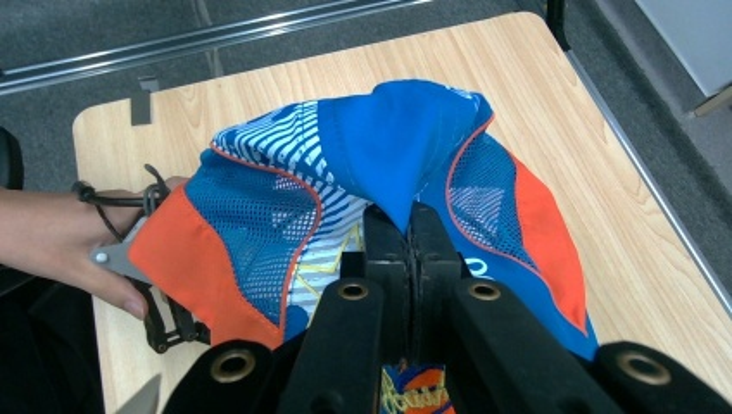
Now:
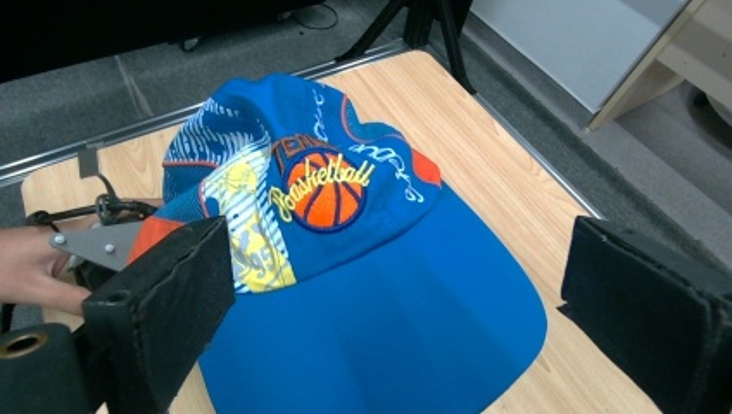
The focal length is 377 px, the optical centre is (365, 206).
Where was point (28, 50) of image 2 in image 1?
out of view
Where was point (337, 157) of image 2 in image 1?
hidden
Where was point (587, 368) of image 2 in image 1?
out of view
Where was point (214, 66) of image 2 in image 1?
out of view
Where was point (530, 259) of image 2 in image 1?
[611, 307]
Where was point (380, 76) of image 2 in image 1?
[477, 41]
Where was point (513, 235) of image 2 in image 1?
[598, 274]
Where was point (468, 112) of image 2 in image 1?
[575, 107]
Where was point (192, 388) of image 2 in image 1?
hidden
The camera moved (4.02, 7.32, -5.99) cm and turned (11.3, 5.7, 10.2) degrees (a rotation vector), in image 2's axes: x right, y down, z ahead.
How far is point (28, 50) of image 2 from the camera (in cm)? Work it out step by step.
In image 1: out of view, so can't triangulate
Depth by eye ≈ 107.3 cm
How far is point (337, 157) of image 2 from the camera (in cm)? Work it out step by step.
In image 1: hidden, so can't triangulate
Depth by eye ≈ 15.4 cm
